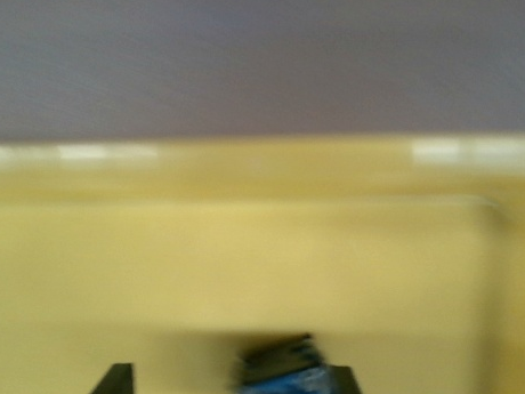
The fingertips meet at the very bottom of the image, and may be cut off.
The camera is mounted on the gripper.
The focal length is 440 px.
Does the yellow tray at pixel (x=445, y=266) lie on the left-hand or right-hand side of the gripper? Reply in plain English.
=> My answer: right.
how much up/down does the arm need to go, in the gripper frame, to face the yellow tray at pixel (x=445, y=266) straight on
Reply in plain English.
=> Offset is 39 mm up.
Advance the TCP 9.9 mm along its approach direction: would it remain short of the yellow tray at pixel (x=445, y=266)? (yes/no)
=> yes
